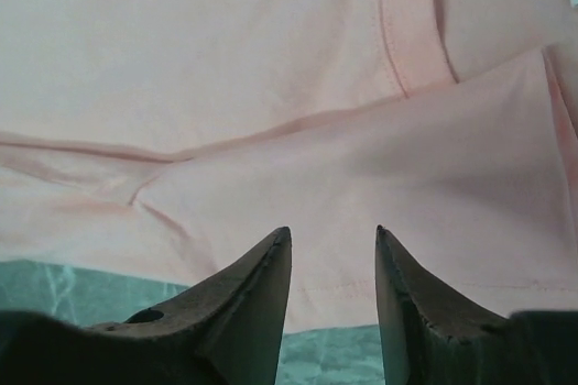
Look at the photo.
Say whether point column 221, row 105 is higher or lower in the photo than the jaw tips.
higher
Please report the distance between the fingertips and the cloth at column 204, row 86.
roughly 12 cm
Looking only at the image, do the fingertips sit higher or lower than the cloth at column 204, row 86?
lower
